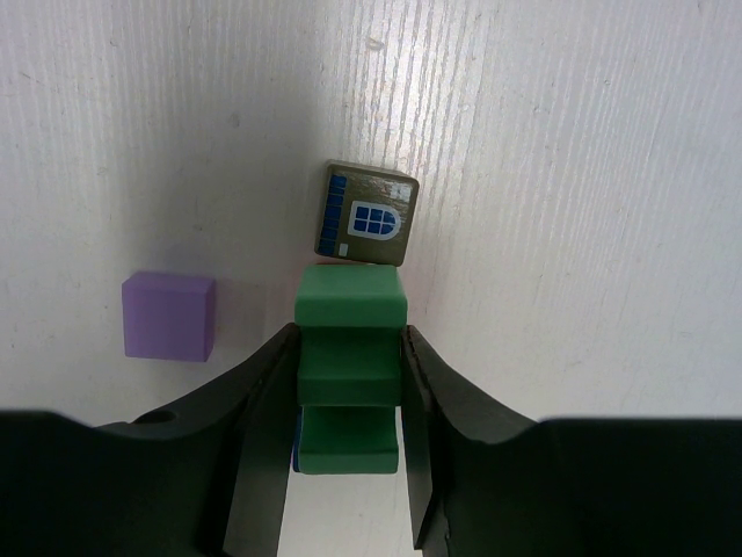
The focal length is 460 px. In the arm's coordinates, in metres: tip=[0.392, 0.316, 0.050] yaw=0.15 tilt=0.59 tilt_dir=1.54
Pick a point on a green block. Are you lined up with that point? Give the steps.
Green block: at (343, 440)
Going straight down, the gripper lands at: (352, 336)
Error right in the picture ≈ -0.005 m
Error up in the picture ≈ -0.024 m
Picture right, in the arm's axes = (cos(yaw), sin(yaw)) = (cos(0.15), sin(0.15)) = (0.989, 0.149)
Picture up, in the arm's axes = (-sin(yaw), cos(yaw)) = (-0.149, 0.989)
Move = error right × picture right + error up × picture up = -0.005 × (0.989, 0.149) + (-0.024) × (-0.149, 0.989) = (-0.001, -0.024) m
New position = tip + move = (0.392, 0.316) + (-0.001, -0.024) = (0.391, 0.292) m
Length of the move = √((-0.001)² + (-0.024)²) = 0.024 m
Lined up (within 0.02 m)? 0.024 ≥ 0.02, so no
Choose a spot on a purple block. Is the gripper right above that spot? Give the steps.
Purple block: at (168, 308)
Going straight down, the gripper lands at: (352, 336)
Error right in the picture ≈ -0.065 m
Error up in the picture ≈ 0.003 m
Picture right, in the arm's axes = (cos(yaw), sin(yaw)) = (cos(0.15), sin(0.15)) = (0.989, 0.149)
Picture up, in the arm's axes = (-sin(yaw), cos(yaw)) = (-0.149, 0.989)
Move = error right × picture right + error up × picture up = -0.065 × (0.989, 0.149) + 0.003 × (-0.149, 0.989) = (-0.065, -0.007) m
New position = tip + move = (0.392, 0.316) + (-0.065, -0.007) = (0.327, 0.309) m
Length of the move = √((-0.065)² + (-0.007)²) = 0.065 m
Lined up (within 0.02 m)? 0.065 ≥ 0.02, so no
